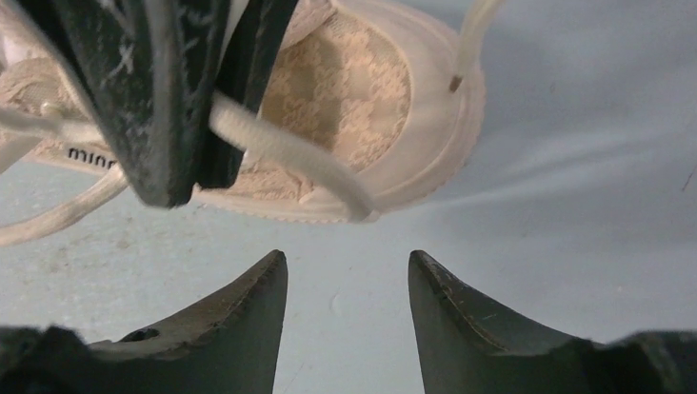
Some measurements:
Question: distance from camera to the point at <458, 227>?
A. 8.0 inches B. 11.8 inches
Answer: A

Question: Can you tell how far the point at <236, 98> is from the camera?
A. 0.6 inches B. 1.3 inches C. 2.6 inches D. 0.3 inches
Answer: C

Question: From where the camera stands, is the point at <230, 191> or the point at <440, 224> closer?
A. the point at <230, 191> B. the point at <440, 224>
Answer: A

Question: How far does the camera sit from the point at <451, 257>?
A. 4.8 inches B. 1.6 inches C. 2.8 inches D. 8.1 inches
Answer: D

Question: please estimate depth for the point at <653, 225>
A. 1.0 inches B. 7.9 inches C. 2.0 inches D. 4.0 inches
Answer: B

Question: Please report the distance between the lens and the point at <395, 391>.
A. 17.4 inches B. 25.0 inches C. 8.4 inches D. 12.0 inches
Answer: C

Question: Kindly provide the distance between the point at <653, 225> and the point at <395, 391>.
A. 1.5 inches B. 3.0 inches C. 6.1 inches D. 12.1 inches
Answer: C

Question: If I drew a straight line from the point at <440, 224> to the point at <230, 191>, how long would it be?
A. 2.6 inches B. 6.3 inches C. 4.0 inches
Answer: C

